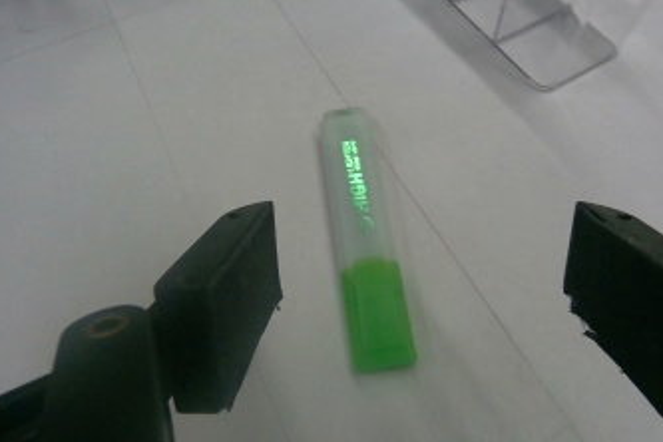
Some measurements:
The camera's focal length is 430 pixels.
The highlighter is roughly one inch across.
